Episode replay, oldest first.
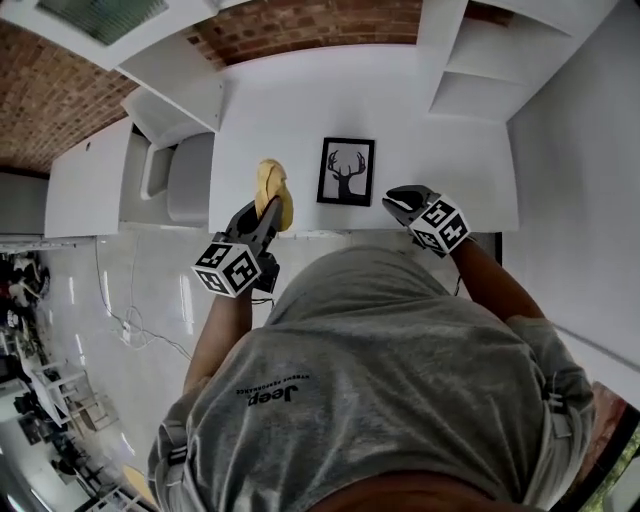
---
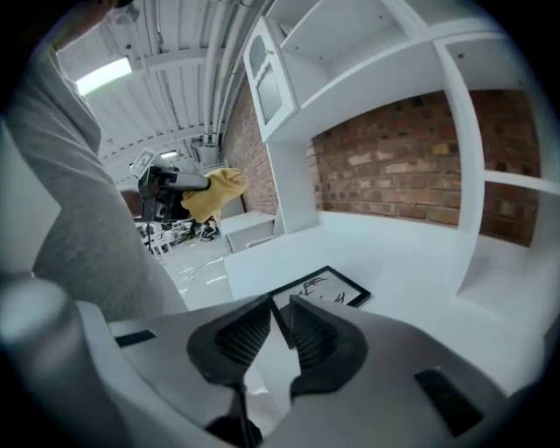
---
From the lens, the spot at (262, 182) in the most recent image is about one thousand five hundred fifty-eight millimetres away.
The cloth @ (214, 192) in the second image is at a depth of two hundred thirty-four millimetres.
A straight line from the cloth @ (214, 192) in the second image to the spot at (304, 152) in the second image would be six hundred sixty-two millimetres long.
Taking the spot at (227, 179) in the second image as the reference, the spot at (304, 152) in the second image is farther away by four hundred sixty-nine millimetres.
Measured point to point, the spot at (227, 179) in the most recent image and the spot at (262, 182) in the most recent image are one thousand four hundred two millimetres apart.
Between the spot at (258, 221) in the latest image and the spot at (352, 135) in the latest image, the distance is one thousand sixty-six millimetres.
